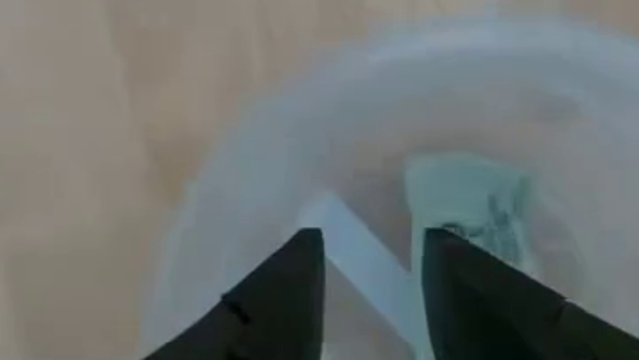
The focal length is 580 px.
Which is farther away in this picture, the spot at (68, 51) or the spot at (523, 296)? Return JSON.
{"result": "spot at (68, 51)"}
Could you estimate how far the spot at (342, 221) is from the camera? [centimeters] Return JSON.
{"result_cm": 14.3}
Work out how far the spot at (559, 265) is from the camera's viewpoint. [centimeters] Return JSON.
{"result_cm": 13.9}
What depth would a depth sensor at the camera report for the spot at (25, 249)? [centimeters] Return JSON.
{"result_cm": 15.2}
What is the depth value of the spot at (278, 242)? [centimeters] Return JSON.
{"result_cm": 14.6}
depth of the spot at (287, 38)
[centimeters] Return JSON.
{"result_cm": 14.4}
Compute the norm of the vector from the spot at (287, 38) to the spot at (559, 265). [centimeters] Return JSON.
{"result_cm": 8.6}
Compute the norm of the vector from the spot at (25, 249) to the spot at (523, 296). [centimeters] Return JSON.
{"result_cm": 12.8}
